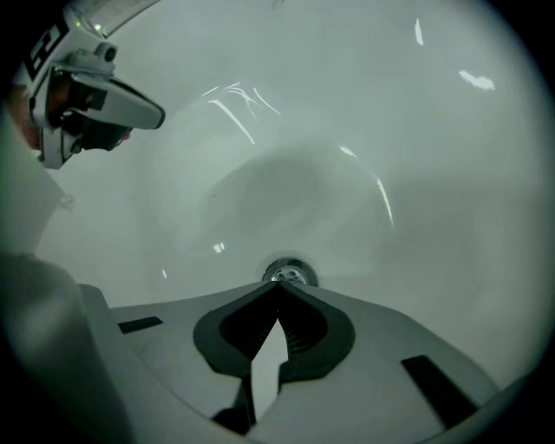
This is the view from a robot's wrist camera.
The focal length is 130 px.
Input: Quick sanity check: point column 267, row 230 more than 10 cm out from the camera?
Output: Yes.
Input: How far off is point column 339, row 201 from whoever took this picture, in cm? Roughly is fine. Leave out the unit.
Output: 15
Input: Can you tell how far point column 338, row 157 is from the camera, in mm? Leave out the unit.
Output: 157
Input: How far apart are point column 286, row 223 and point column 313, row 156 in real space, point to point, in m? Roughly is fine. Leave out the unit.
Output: 0.10
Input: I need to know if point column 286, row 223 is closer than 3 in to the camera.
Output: No.
